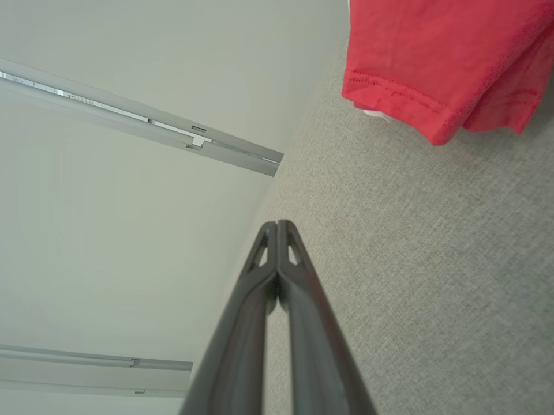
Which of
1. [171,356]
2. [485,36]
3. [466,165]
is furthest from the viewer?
[171,356]

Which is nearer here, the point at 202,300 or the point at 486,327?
the point at 486,327

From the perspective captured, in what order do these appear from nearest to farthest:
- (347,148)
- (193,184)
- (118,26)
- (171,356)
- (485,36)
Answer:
1. (485,36)
2. (347,148)
3. (118,26)
4. (193,184)
5. (171,356)

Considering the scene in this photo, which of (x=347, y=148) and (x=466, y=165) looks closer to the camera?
(x=466, y=165)

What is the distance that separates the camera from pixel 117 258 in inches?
30.49

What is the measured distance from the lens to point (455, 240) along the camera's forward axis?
151mm

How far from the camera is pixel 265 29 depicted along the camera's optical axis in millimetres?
571

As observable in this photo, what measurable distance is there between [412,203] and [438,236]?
0.028 m

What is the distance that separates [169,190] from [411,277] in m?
0.661

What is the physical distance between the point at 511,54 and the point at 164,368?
1.244 metres

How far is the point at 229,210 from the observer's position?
0.792 metres

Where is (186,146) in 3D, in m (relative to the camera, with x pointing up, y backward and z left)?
(0.144, -0.663, 0.216)

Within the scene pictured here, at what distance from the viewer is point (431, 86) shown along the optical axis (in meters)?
0.136

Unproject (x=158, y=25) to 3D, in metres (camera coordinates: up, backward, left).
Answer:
(0.357, -0.534, 0.232)

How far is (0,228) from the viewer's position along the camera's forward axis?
676mm

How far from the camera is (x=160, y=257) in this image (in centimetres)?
80.2

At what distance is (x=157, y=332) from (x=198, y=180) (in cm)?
57.1

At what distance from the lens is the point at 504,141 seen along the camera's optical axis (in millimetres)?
141

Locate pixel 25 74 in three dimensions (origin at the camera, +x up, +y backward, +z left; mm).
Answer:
(272, -538, 513)

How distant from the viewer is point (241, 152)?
0.701m

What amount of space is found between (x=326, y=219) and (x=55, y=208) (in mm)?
733

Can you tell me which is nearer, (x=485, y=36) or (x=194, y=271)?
(x=485, y=36)

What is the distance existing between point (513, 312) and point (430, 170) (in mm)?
87
